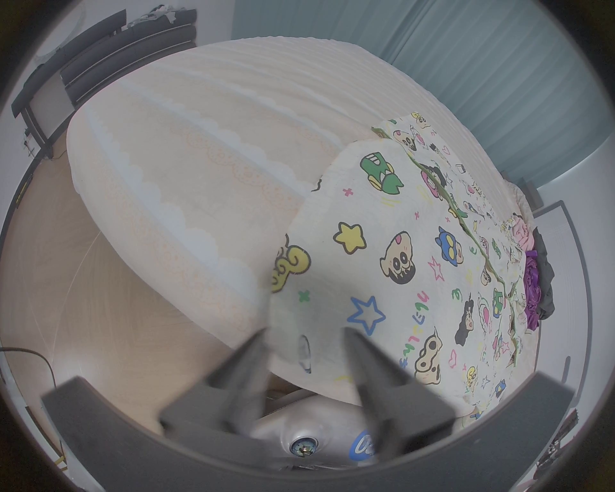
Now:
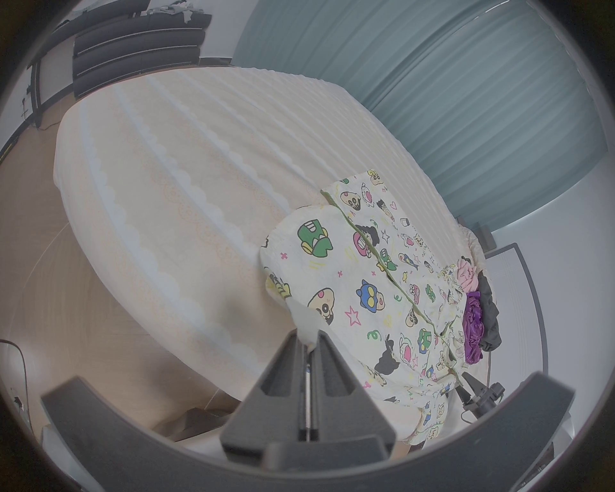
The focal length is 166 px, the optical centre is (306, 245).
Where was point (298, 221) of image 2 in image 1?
[358, 154]
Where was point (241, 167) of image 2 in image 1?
[276, 108]
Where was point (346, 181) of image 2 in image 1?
[393, 121]
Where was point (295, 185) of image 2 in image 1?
[342, 123]
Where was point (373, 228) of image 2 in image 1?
[436, 168]
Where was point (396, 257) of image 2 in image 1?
[461, 205]
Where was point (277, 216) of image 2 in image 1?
[331, 152]
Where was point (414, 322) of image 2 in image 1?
[488, 280]
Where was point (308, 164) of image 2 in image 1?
[349, 105]
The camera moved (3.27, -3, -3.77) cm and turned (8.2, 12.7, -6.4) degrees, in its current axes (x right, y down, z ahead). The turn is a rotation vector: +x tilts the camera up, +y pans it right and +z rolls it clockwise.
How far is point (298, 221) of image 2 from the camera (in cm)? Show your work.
Match in image 1: (358, 154)
Lens distortion: too large to triangulate
Depth ~ 19.7 cm
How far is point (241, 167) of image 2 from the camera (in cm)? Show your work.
Match in image 1: (276, 108)
Lens distortion: too large to triangulate
Depth ~ 19.4 cm
